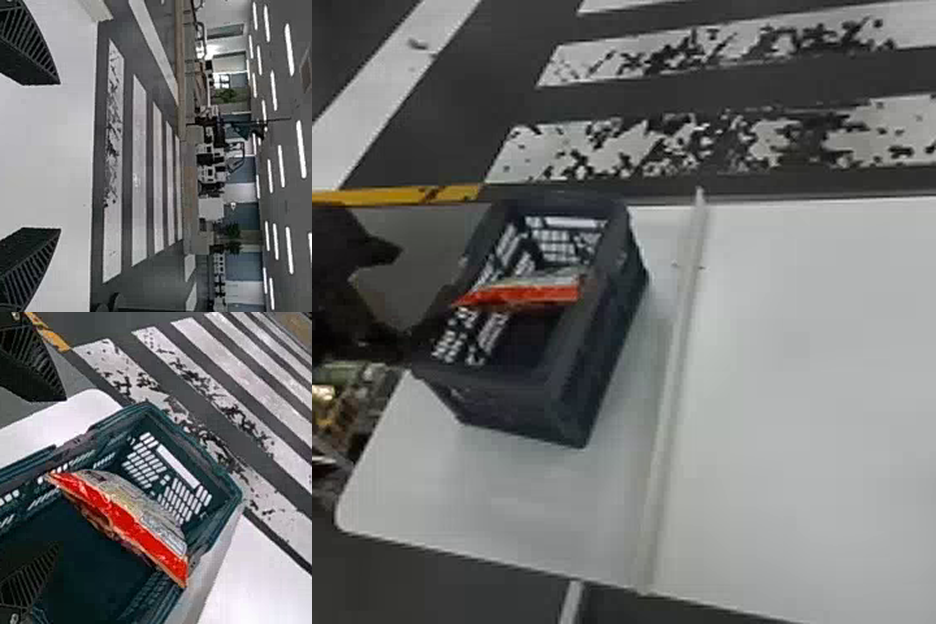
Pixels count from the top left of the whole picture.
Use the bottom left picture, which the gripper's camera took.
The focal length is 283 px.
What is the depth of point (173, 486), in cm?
47.1
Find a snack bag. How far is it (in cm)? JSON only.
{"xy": [124, 523], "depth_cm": 28.3}
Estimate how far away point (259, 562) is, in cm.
56.9
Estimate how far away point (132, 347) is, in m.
2.278
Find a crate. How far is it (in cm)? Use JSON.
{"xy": [228, 479], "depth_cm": 40.4}
